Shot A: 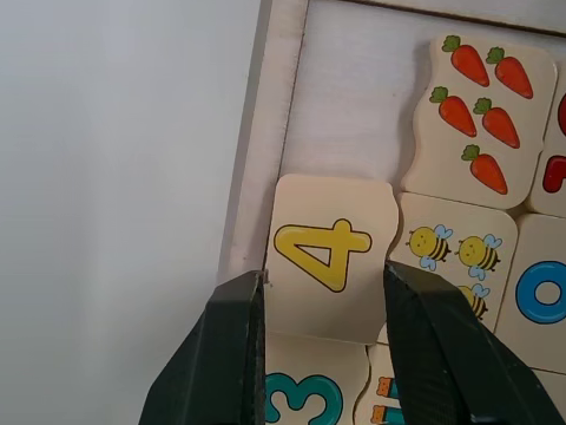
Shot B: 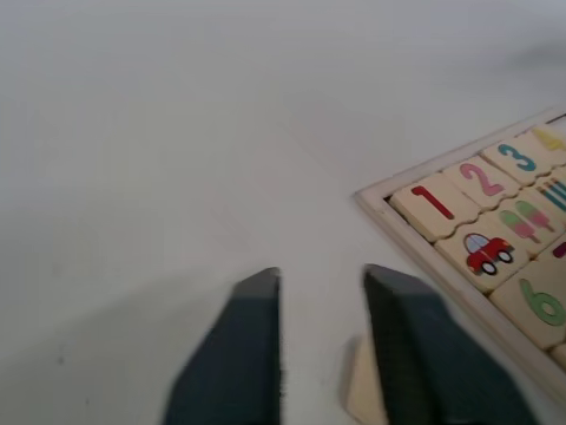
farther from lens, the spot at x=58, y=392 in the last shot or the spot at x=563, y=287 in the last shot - the spot at x=563, y=287 in the last shot
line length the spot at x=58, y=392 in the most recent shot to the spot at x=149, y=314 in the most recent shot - 32 millimeters
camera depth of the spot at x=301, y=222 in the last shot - 181 millimeters
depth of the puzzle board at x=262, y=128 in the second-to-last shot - 111 millimeters
